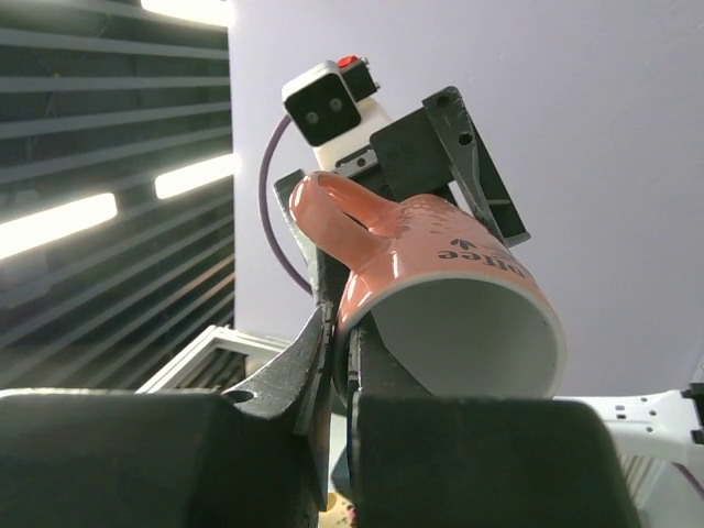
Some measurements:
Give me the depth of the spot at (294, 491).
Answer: around 63 mm
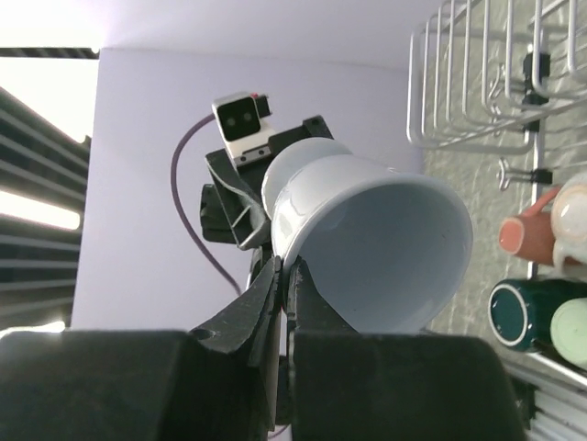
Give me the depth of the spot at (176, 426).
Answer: around 32 mm
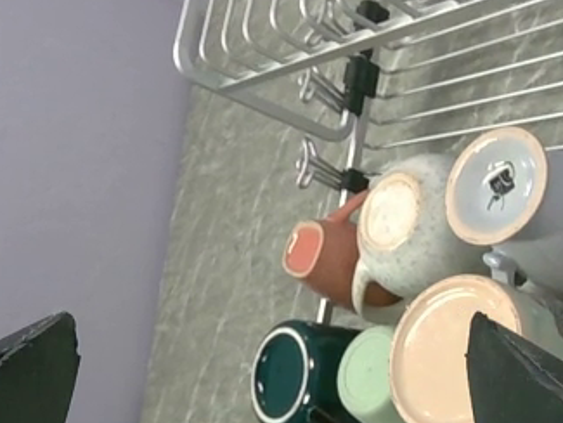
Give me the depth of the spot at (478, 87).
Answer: around 580 mm
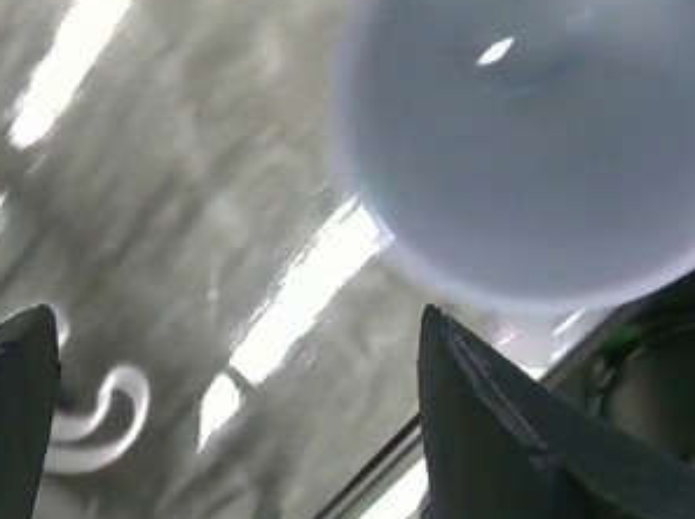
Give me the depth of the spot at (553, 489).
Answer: around 83 mm
